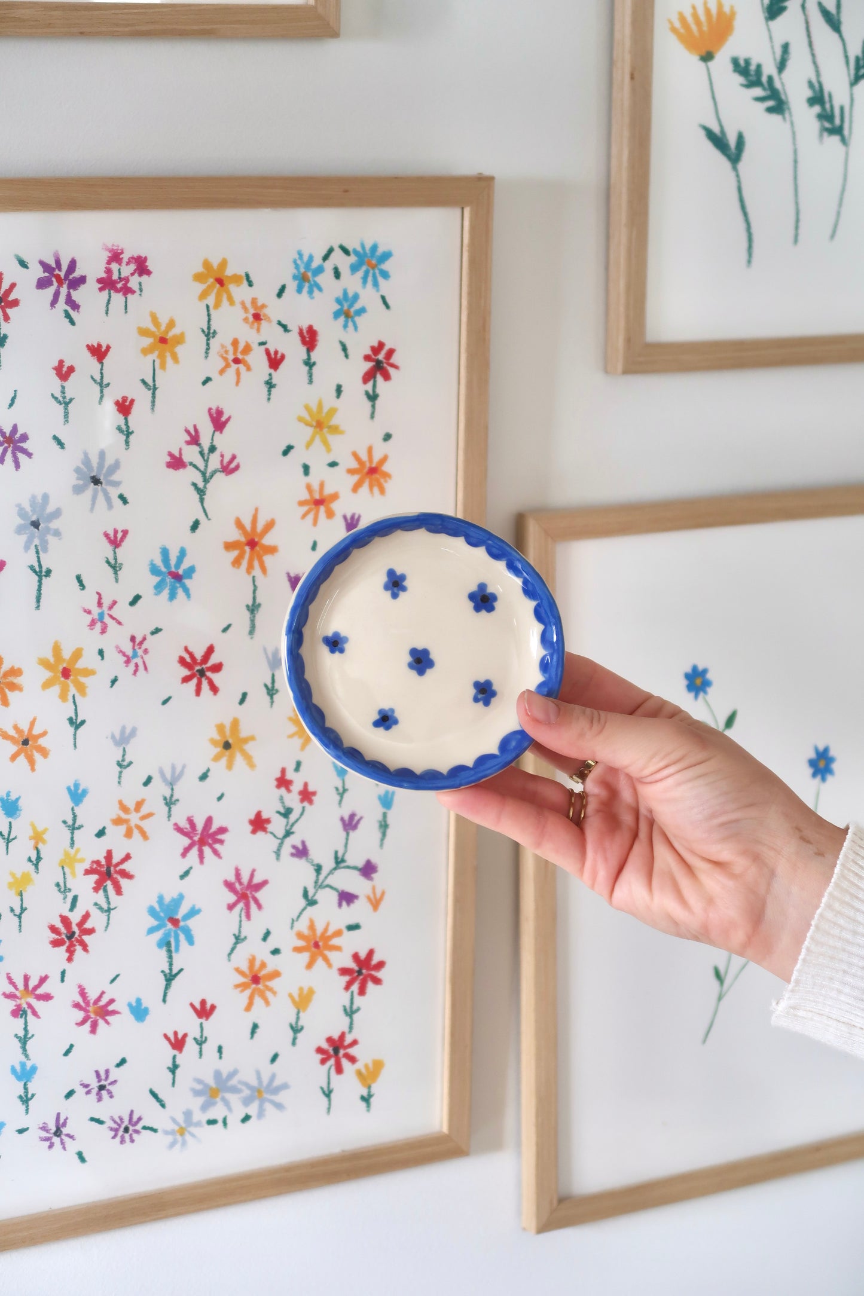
Measure the surface at x=8, y=737 to the ceramic trinket dish located at x=420, y=651, straight line.
1: 71.6 centimetres 2: 152.8 centimetres 3: 15.8 centimetres 4: 33.6 centimetres
=> 3
What's the 3D distance the surface at x=492, y=393 to the surface at x=204, y=37?
1: 6.1 centimetres 2: 10.0 centimetres 3: 16.4 centimetres 4: 27.0 centimetres
=> 3
How far away does the ceramic trinket dish sit from the point where this was shot?
1: 42.8 centimetres 2: 195.0 centimetres 3: 117.6 centimetres 4: 70.9 centimetres
=> 1
is the surface at x=422, y=476 closer than 60 centimetres to the camera
1: No 2: Yes
=> 2
What's the z-distance of the surface at x=492, y=393 from the camera?
1: 12.5 centimetres 2: 19.5 centimetres 3: 47.7 centimetres 4: 30.5 centimetres
=> 3
How far is the surface at x=8, y=737 from where the picture was taken?
1: 81.0 centimetres 2: 44.6 centimetres
=> 2
Work out how far the surface at x=204, y=37 is from the camera's viewpoint.
1: 42.3 centimetres 2: 62.3 centimetres 3: 28.7 centimetres 4: 91.9 centimetres
=> 1
